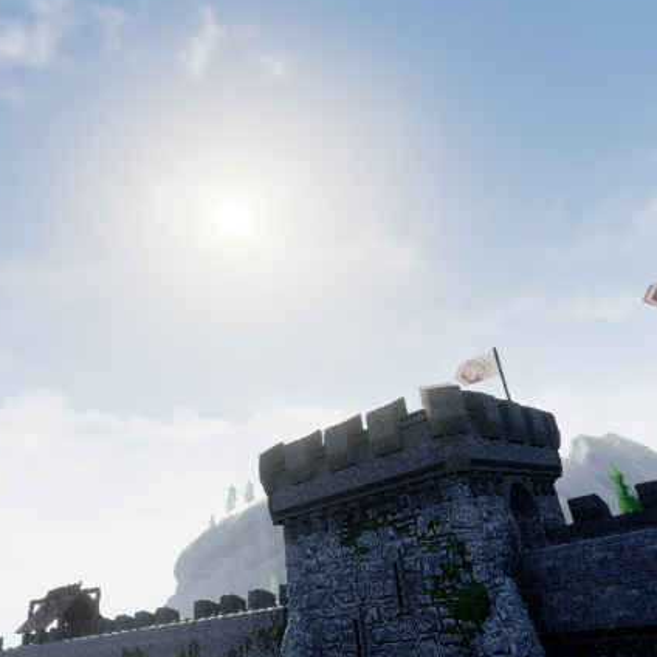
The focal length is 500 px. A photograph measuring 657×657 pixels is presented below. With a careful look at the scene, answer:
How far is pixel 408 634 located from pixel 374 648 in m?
1.72

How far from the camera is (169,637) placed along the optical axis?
108 feet

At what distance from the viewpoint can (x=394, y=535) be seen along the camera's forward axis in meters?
20.5

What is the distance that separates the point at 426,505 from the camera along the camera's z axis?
19704mm

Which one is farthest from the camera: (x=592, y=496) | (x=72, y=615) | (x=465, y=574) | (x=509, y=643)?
(x=72, y=615)

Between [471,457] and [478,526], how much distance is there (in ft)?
7.72

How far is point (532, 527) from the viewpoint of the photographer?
74.8 ft

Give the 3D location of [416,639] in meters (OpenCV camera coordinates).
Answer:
(3.30, 11.05, 18.91)

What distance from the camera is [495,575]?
18161 millimetres

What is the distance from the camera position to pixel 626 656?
55.5ft

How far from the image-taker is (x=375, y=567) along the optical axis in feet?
68.1

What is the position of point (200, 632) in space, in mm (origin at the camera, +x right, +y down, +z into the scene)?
(-6959, 17127, 31119)

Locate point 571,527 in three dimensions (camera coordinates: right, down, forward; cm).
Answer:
(1064, 859, 2168)

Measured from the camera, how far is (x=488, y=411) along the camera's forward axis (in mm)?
20850

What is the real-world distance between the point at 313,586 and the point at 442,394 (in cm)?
1028

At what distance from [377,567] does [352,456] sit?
427cm

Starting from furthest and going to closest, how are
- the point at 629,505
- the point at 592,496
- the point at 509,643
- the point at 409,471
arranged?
the point at 629,505 → the point at 592,496 → the point at 409,471 → the point at 509,643

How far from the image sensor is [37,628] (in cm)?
4507

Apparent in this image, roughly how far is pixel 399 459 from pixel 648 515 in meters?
10.2

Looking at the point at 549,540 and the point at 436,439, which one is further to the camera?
the point at 549,540

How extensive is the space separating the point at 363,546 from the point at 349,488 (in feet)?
7.37

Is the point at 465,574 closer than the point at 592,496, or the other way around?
the point at 465,574

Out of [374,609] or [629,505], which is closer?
[374,609]
